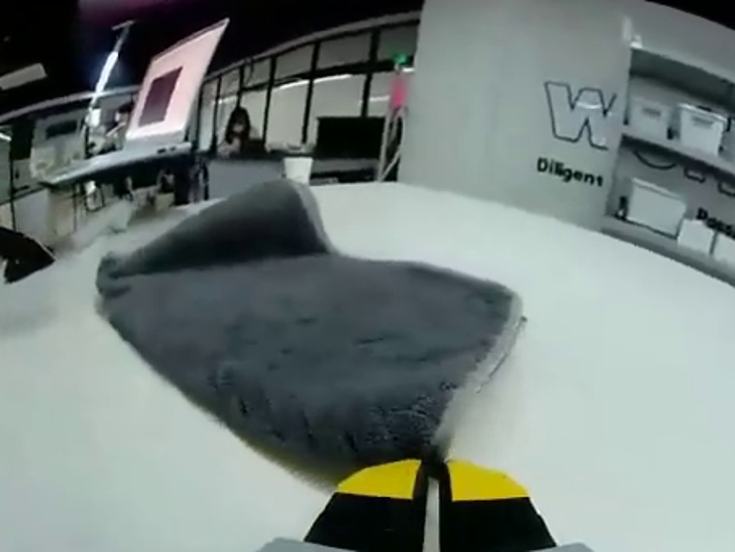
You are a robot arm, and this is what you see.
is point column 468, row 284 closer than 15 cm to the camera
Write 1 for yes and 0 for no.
0

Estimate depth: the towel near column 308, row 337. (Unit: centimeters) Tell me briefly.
Close to 18.8 cm.

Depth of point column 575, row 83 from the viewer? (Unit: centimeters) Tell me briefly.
Roughly 191.3 cm.

